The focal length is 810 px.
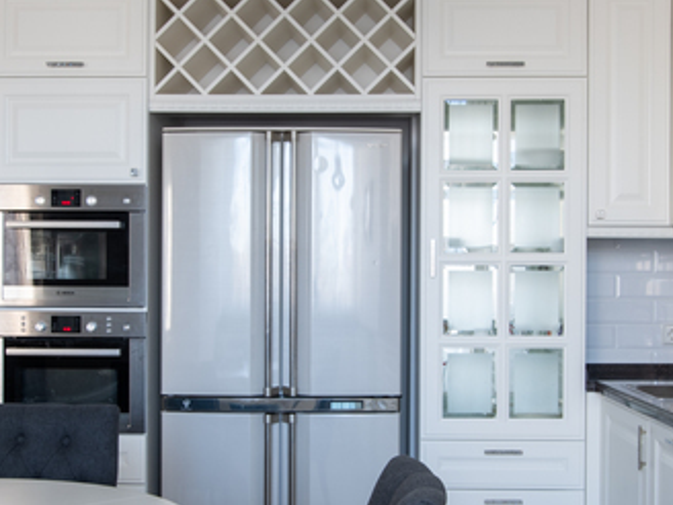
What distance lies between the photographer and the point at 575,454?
3035 mm

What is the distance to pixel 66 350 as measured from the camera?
304 cm

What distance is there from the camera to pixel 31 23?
3132 millimetres

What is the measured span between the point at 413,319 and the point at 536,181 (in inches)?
29.0

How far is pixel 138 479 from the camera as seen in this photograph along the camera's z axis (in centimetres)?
304

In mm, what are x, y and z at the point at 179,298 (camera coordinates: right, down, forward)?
(-596, 179, 3084)

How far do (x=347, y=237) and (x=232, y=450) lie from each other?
918 mm

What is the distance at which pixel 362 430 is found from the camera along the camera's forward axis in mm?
3053

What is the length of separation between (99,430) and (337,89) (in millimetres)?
1859

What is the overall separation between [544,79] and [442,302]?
926 millimetres

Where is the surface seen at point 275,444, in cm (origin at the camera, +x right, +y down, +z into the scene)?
(-23, 73, 305)

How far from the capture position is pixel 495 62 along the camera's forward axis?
10.2 feet

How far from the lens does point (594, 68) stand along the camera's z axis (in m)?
3.11

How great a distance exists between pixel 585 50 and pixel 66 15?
1.96m

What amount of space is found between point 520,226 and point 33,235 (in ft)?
6.06

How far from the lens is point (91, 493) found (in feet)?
6.23

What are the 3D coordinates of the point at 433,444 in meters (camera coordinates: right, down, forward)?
(0.37, 0.73, 3.04)

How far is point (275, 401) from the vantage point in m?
3.06
